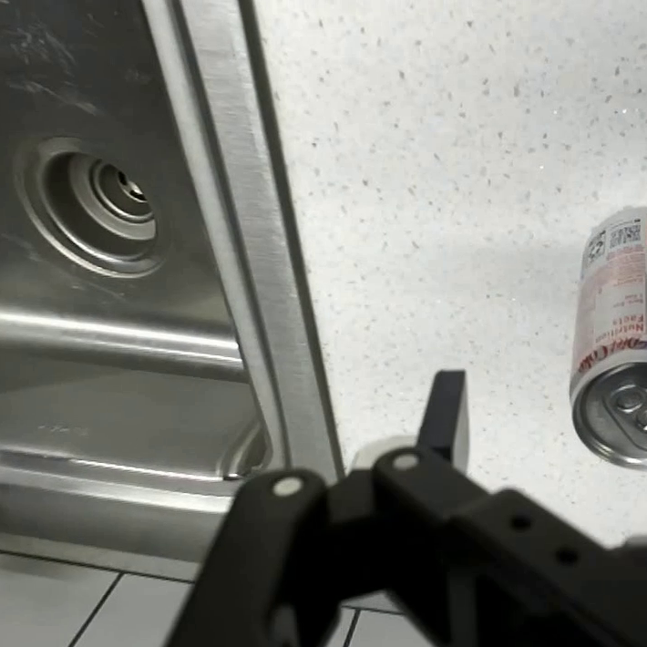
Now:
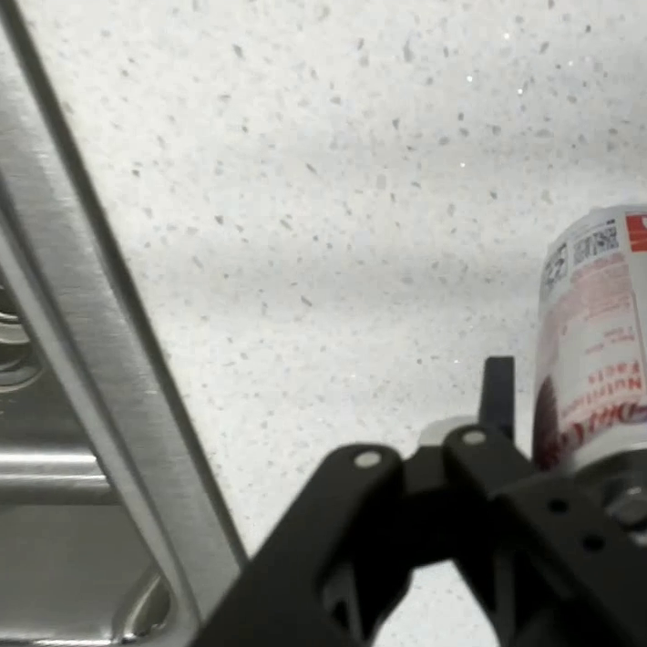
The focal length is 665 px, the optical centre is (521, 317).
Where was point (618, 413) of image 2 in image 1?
[628, 343]
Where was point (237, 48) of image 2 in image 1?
[401, 73]
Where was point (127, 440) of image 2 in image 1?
[266, 327]
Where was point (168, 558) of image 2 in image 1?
[275, 416]
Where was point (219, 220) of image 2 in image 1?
[365, 182]
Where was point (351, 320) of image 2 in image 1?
[444, 261]
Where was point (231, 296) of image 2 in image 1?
[363, 235]
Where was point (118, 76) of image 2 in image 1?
[317, 79]
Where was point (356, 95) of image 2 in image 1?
[477, 114]
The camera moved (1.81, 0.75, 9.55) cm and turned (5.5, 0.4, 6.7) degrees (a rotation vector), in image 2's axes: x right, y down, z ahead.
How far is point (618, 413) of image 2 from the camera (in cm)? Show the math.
Same point in image 1: (628, 343)
Lens distortion: small
Without the rotation = (628, 343) rotated by (-5.5, -0.4, -6.7) degrees = (630, 395)
Shift in y = 395 - 413 = -18 px
Pixels from centre = 395 - 317 = 78 px
Depth = (focal length * move down - pixels from centre * move ahead) / shift = (665 * 0.75 - 78 * 9.55) / (-18) = (498.75 - 744.9) / (-18) = -246.15 / (-18) = 13.7 cm
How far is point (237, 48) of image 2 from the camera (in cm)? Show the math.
Same point in image 1: (401, 73)
Lens distortion: small
Without the rotation = (401, 73) rotated by (-5.5, -0.4, -6.7) degrees = (376, 158)
Shift in x = 376 - 237 = 139 px
Pixels from centre = 376 - 521 = -145 px
Depth = (focal length * move right - pixels from centre * move ahead) / shift = (665 * 1.81 - (-145) * 9.55) / 139 = (1203.65 - (-1384.75)) / 139 = 2588.4 / 139 = 18.6 cm
